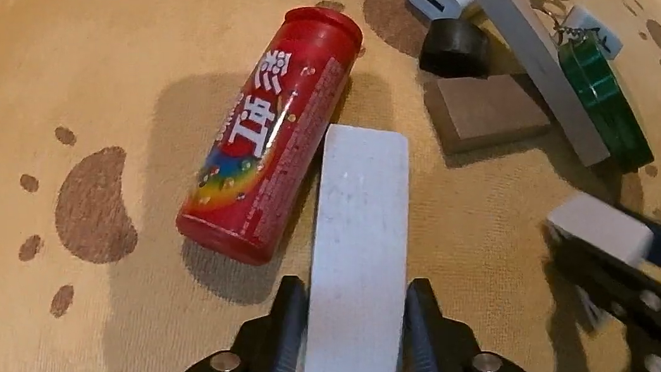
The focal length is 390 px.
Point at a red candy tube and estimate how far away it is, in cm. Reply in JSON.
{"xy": [237, 210], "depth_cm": 10.5}
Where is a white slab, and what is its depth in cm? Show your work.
Location: (360, 242)
Edge pixels: (311, 260), (405, 267)
Size in pixels = sqrt((405 - 311)^2 + (267 - 260)^2) = 94 px
Physical size ≈ 2.8 cm
Depth = focal length * physical size / size in pixels = 390 * 2.8 / 94 = 11.6 cm
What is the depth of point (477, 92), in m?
0.150
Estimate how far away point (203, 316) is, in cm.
11.9
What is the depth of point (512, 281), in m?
0.143
